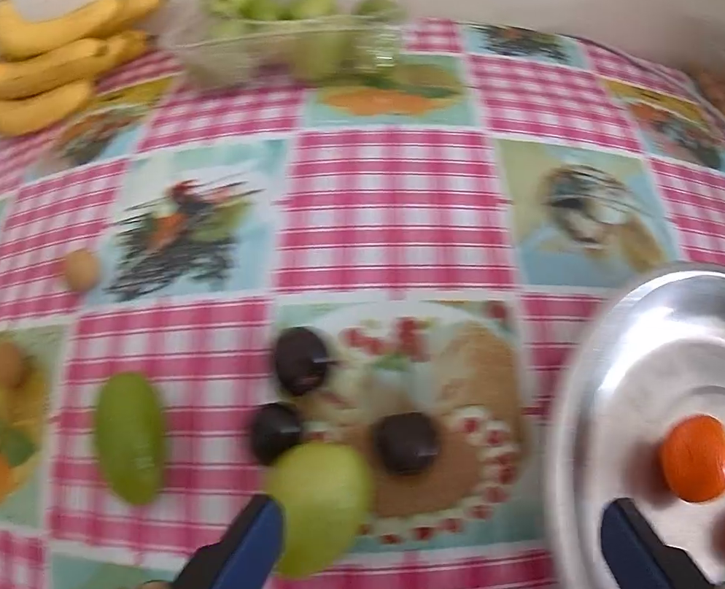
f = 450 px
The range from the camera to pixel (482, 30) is 14.6 inches.
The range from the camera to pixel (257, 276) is 9.0 inches.
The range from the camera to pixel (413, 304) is 8.5 inches.
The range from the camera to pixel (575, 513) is 5.5 inches.
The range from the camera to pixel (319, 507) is 5.5 inches.
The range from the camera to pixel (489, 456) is 7.0 inches.
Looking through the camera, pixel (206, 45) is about 10.6 inches away.
